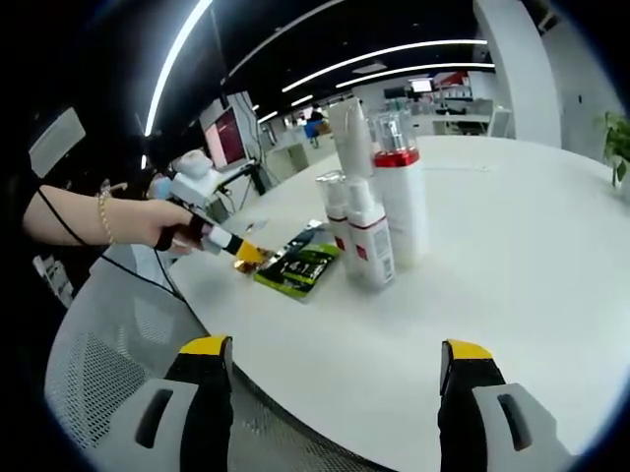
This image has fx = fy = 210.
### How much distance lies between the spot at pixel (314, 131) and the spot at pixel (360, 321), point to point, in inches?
128.7 inches

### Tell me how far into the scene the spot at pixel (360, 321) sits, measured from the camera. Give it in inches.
7.6 inches

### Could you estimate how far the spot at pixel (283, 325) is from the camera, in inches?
8.5 inches

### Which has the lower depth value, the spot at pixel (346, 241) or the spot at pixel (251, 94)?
the spot at pixel (346, 241)

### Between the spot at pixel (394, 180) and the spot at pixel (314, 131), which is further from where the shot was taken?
the spot at pixel (314, 131)

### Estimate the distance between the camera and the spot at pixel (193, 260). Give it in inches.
18.4 inches

